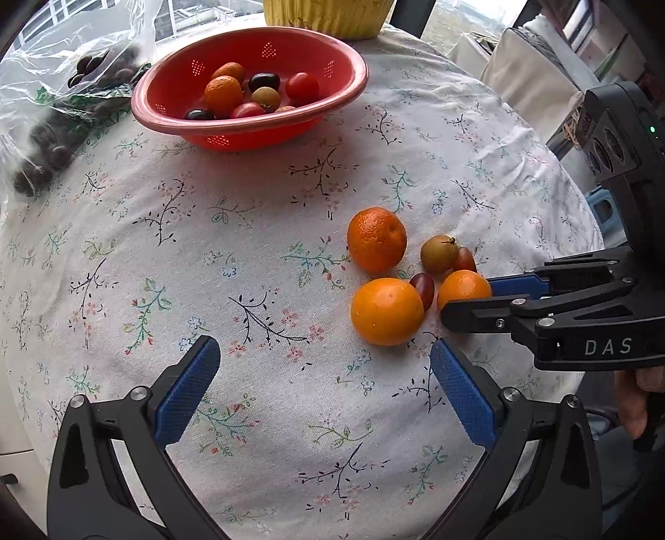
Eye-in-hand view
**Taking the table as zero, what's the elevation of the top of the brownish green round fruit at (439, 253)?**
2.1cm

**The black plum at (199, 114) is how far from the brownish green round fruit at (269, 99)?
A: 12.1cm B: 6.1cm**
B

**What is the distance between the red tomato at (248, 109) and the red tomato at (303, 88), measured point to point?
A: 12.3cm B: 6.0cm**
B

